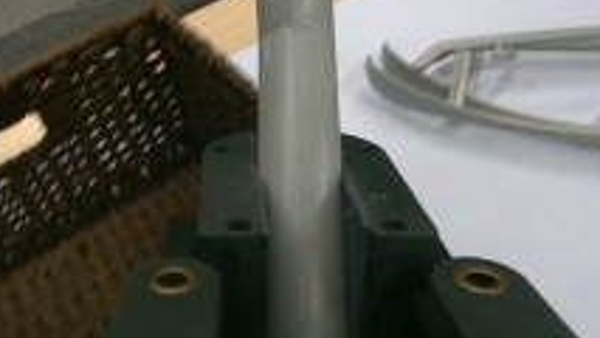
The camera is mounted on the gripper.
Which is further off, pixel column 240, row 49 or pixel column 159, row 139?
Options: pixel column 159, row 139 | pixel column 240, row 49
pixel column 240, row 49
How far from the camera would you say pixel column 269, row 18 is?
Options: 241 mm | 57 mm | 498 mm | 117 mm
117 mm
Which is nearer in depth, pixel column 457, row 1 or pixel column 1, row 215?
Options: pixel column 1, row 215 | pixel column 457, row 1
pixel column 1, row 215
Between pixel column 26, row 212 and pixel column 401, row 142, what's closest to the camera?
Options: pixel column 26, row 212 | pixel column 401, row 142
pixel column 26, row 212
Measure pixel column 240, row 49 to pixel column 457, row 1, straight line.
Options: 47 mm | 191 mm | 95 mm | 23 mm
191 mm
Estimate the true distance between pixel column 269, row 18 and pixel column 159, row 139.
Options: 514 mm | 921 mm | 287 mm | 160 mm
287 mm
